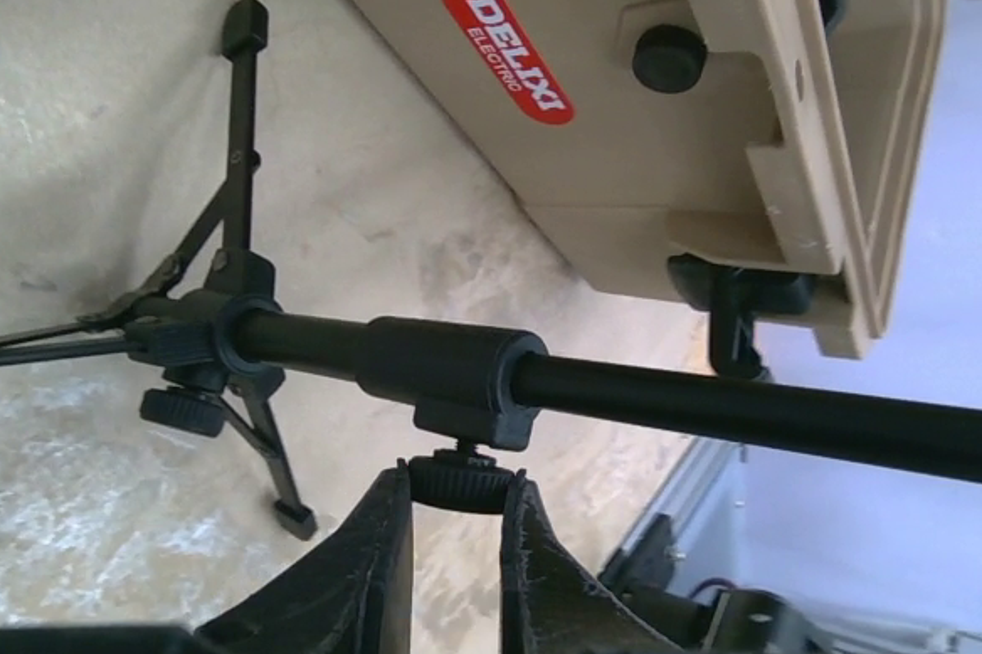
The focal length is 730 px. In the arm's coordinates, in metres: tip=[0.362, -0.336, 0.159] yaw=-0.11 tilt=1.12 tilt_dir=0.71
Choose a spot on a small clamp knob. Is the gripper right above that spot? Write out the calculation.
Small clamp knob: at (458, 476)
Where the gripper would land: (214, 434)
Offset right in the picture ≈ -0.012 m (measured parallel to the ground, though from here the point appears right of the landing spot)
Offset up in the picture ≈ 0.007 m (measured parallel to the ground, though from here the point appears below the landing spot)
Picture right, in the arm's axes = (cos(yaw), sin(yaw)) = (cos(-0.11), sin(-0.11)) = (0.994, -0.110)
Picture up, in the arm's axes = (-sin(yaw), cos(yaw)) = (0.110, 0.994)
Move = offset right * picture right + offset up * picture up = -0.012 * (0.994, -0.110) + 0.007 * (0.110, 0.994) = (-0.011, 0.008) m
Goal = tip + move = (0.362, -0.336) + (-0.011, 0.008) = (0.351, -0.328) m
Length of the move = sqrt((-0.011)^2 + 0.008^2) = 0.014 m
Lined up (within 0.02 m)? 0.014 < 0.02, so yes
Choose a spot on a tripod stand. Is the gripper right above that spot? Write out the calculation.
Tripod stand: at (217, 320)
Where the gripper would land: (214, 434)
Offset right in the picture ≈ -0.005 m
Offset up in the picture ≈ 0.032 m
Picture right, in the arm's axes = (cos(yaw), sin(yaw)) = (cos(-0.11), sin(-0.11)) = (0.994, -0.110)
Picture up, in the arm's axes = (-sin(yaw), cos(yaw)) = (0.110, 0.994)
Move = offset right * picture right + offset up * picture up = -0.005 * (0.994, -0.110) + 0.032 * (0.110, 0.994) = (-0.001, 0.032) m
Goal = tip + move = (0.362, -0.336) + (-0.001, 0.032) = (0.361, -0.304) m
Length of the move = sqrt((-0.001)^2 + 0.032^2) = 0.032 m
Lined up (within 0.02 m)? 0.032 >= 0.02, so no
